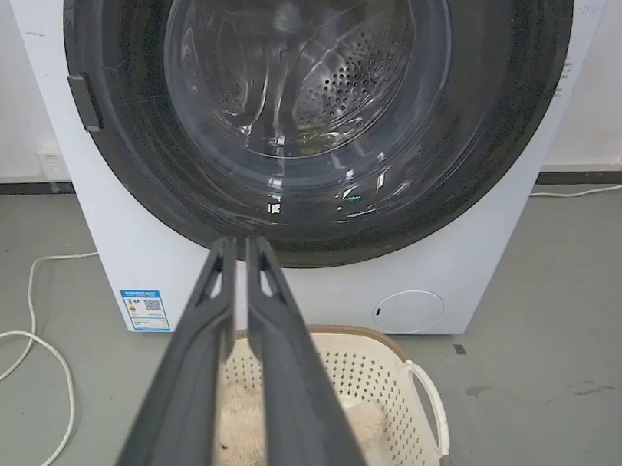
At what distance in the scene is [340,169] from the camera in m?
0.50

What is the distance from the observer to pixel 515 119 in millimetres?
405

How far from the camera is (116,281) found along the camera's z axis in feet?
1.85

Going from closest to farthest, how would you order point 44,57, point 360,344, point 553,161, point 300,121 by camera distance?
point 44,57 → point 300,121 → point 360,344 → point 553,161

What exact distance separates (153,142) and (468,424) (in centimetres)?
60.8

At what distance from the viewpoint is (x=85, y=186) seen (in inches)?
17.94

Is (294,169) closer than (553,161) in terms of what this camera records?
Yes

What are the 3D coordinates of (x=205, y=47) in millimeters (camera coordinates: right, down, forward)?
(-117, -208, 401)

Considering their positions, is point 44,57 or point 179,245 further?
point 179,245

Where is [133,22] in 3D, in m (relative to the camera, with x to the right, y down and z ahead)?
(-0.176, -0.211, 0.345)

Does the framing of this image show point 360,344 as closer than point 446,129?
No

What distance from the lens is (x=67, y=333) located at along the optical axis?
671 mm

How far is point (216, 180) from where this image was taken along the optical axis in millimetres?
462

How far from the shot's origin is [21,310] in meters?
0.71

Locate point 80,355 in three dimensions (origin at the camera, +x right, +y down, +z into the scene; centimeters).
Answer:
(-42.4, 22.8, 63.5)

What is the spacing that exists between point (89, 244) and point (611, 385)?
3.585 ft

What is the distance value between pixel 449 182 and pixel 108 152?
1.275 ft

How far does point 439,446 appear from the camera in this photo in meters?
0.43

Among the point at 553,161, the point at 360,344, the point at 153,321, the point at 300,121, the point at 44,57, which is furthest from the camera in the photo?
the point at 553,161

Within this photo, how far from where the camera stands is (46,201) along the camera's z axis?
102.7 centimetres

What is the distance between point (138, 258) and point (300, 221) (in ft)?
0.86

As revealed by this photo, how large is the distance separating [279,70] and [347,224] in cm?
20.2

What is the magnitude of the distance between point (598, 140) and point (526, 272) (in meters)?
0.50
